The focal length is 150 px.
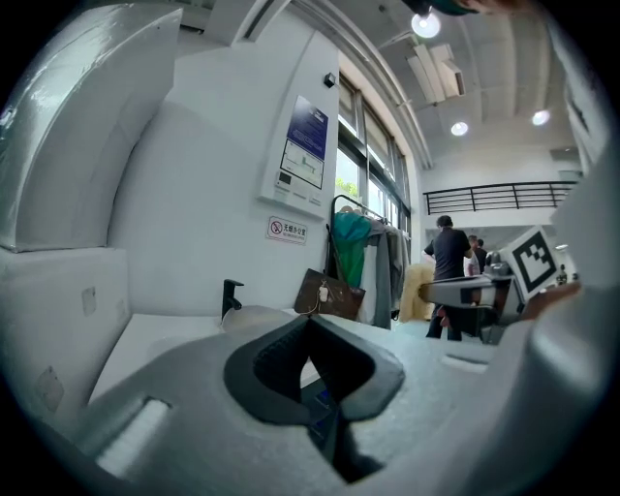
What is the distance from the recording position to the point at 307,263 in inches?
33.86

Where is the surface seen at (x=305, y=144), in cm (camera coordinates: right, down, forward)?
(-2.6, -62.6, 79.5)

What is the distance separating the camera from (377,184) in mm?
2255

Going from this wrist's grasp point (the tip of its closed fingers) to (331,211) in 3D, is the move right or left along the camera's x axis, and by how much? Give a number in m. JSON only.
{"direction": "right", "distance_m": 0.136}

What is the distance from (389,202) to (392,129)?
241.5 cm

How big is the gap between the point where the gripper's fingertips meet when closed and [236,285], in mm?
439

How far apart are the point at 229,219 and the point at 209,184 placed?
0.556 ft

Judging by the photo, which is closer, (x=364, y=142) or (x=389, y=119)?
(x=364, y=142)

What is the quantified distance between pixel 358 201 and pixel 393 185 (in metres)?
1.40

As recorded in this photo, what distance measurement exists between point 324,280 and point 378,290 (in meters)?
0.35

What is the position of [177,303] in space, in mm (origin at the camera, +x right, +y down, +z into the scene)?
(-505, 220, 427)

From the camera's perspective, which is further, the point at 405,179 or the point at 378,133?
the point at 405,179

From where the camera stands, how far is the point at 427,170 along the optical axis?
4387mm

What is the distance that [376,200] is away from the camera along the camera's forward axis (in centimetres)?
223.5

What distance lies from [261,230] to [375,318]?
83.1cm

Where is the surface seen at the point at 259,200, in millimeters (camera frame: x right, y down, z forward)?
(-244, -223, 666)

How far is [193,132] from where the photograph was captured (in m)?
0.43

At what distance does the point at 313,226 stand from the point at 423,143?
5.27 meters

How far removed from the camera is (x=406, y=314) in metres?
0.18

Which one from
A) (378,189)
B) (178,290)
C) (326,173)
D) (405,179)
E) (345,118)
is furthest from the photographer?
(405,179)

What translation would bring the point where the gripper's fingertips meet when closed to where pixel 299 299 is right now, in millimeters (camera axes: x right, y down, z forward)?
(-64, 244, 673)

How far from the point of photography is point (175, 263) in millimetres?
432

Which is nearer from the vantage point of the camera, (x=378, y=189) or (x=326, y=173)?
(x=326, y=173)

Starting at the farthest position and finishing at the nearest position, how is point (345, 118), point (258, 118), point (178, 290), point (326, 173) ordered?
point (345, 118) > point (326, 173) > point (258, 118) > point (178, 290)

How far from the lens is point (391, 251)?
1045 mm

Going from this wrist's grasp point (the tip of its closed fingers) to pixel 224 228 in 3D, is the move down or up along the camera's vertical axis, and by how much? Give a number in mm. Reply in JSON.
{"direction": "up", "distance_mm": 130}

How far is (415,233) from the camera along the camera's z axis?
358.6cm
